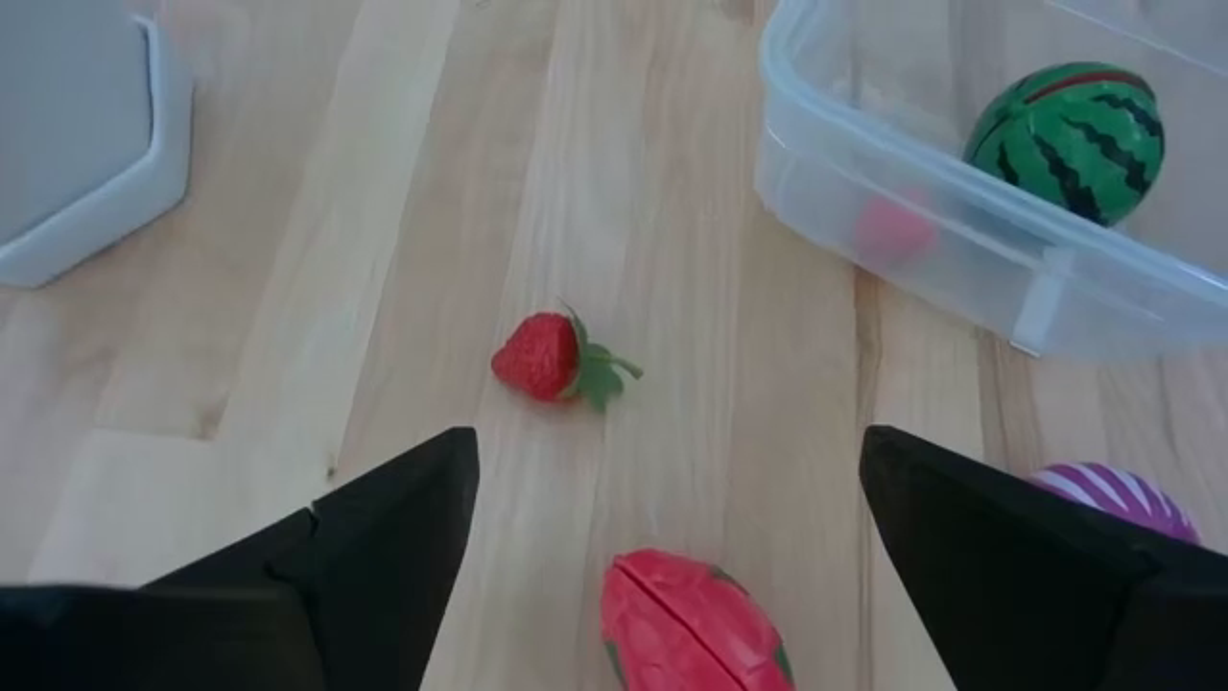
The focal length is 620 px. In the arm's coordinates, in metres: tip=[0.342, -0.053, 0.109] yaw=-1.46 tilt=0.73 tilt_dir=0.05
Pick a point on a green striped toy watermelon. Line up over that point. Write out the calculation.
Green striped toy watermelon: at (1067, 135)
Where the gripper would land: (633, 531)
Offset right in the picture ~ 0.148 m
Offset up in the picture ~ 0.125 m
Picture right, in the arm's axes = (cos(yaw), sin(yaw)) = (cos(-1.46), sin(-1.46)) = (0.111, -0.994)
Picture up, in the arm's axes = (-sin(yaw), cos(yaw)) = (0.994, 0.111)
Move = offset right * picture right + offset up * picture up = 0.148 * (0.111, -0.994) + 0.125 * (0.994, 0.111) = (0.141, -0.133) m
Goal = tip + move = (0.342, -0.053) + (0.141, -0.133) = (0.483, -0.186) m
Distance to move = sqrt(0.141**2 + (-0.133)**2) = 0.194 m
Lined up to begin with (within 0.02 m)? 0.194 >= 0.02, so no
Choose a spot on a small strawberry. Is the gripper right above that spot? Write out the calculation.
Small strawberry: at (547, 363)
Where the gripper would land: (633, 531)
Offset right in the picture ~ -0.030 m
Offset up in the picture ~ 0.054 m
Picture right, in the arm's axes = (cos(yaw), sin(yaw)) = (cos(-1.46), sin(-1.46)) = (0.111, -0.994)
Picture up, in the arm's axes = (-sin(yaw), cos(yaw)) = (0.994, 0.111)
Move = offset right * picture right + offset up * picture up = -0.030 * (0.111, -0.994) + 0.054 * (0.994, 0.111) = (0.050, 0.036) m
Goal = tip + move = (0.342, -0.053) + (0.050, 0.036) = (0.392, -0.017) m
Distance to move = sqrt(0.050**2 + 0.036**2) = 0.062 m
Lined up (within 0.02 m)? 0.062 >= 0.02, so no
